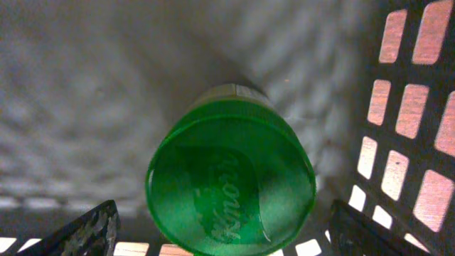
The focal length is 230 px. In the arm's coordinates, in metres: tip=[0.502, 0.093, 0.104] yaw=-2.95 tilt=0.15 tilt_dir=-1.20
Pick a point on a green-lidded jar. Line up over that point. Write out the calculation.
Green-lidded jar: at (231, 183)
Where the gripper would land: (224, 212)
Offset right in the image: about 0.003 m
Offset up in the image: about 0.015 m
Image right, in the arm's axes = (cos(yaw), sin(yaw)) = (cos(-2.95), sin(-2.95)) = (-0.982, -0.190)
Image up, in the arm's axes = (-sin(yaw), cos(yaw)) = (0.190, -0.982)
Move = offset right * image right + offset up * image up = 0.003 * (-0.982, -0.190) + 0.015 * (0.190, -0.982) = (0.000, -0.015) m
Goal = tip + move = (0.502, 0.093) + (0.000, -0.015) = (0.502, 0.078) m
Length of the move = sqrt(0.000^2 + (-0.015)^2) = 0.015 m
Lined up to begin with (within 0.02 m)? 0.015 < 0.02, so yes
